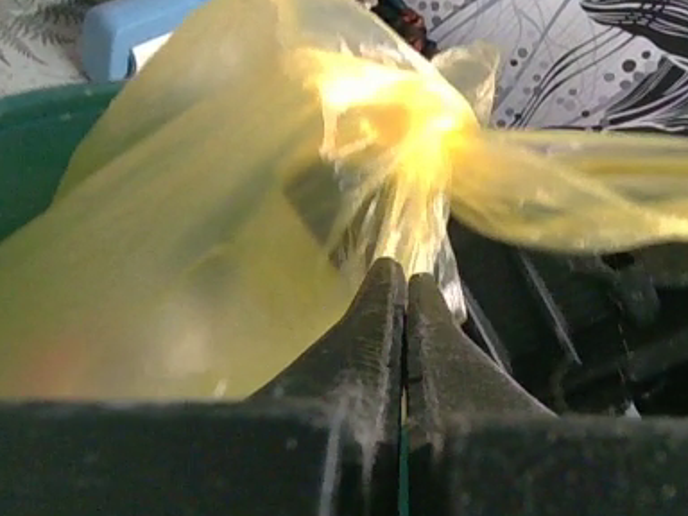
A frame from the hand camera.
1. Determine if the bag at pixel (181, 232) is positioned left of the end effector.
Yes.
